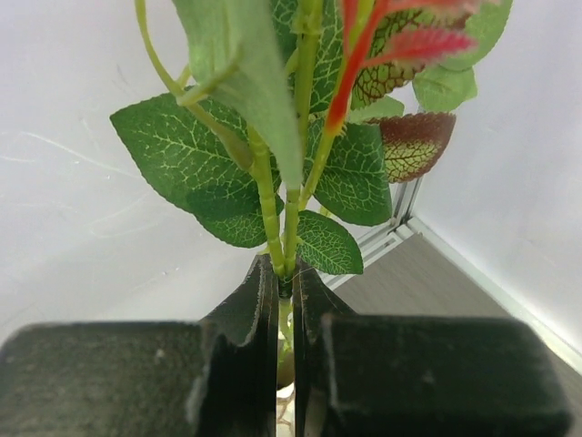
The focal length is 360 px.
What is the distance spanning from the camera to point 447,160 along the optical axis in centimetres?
56.8

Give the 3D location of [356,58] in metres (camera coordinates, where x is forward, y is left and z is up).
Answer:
(0.092, -0.017, 0.042)

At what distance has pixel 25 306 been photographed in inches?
13.73

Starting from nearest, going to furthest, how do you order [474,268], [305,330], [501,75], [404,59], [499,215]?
[305,330] → [404,59] → [501,75] → [499,215] → [474,268]

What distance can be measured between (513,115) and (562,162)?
8.1 cm

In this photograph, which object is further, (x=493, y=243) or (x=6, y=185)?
(x=493, y=243)

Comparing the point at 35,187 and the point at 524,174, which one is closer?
the point at 35,187

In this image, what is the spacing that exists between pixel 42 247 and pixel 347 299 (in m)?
0.43

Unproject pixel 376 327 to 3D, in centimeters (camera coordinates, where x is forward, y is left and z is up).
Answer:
(3.4, -0.8, -1.0)

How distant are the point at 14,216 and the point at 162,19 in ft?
0.64

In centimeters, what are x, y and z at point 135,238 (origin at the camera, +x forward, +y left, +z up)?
(37.4, 16.5, -1.9)

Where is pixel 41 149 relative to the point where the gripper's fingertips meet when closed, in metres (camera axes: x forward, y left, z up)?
(0.115, 0.184, 0.071)

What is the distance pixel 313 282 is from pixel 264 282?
1.5cm

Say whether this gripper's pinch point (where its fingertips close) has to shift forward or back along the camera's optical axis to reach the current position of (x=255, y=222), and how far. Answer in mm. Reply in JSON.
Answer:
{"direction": "back", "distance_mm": 25}

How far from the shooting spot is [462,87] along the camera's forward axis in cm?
13.4

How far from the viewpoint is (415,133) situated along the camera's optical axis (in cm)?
11.8

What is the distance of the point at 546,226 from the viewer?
0.48 m

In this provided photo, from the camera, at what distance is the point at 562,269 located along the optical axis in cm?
48.7

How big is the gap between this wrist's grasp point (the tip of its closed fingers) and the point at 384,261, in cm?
51.6

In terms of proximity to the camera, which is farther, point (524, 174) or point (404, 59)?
point (524, 174)

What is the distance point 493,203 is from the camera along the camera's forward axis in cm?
53.3

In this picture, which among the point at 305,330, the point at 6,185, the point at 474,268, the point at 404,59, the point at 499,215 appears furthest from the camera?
the point at 474,268

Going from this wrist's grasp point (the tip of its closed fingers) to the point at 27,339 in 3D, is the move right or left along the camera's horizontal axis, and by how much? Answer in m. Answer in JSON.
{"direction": "left", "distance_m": 0.022}

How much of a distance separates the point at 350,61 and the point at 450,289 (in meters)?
0.58

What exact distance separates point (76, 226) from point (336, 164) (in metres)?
0.30

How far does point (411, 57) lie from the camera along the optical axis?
95 mm

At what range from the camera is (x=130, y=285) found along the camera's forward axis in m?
0.41
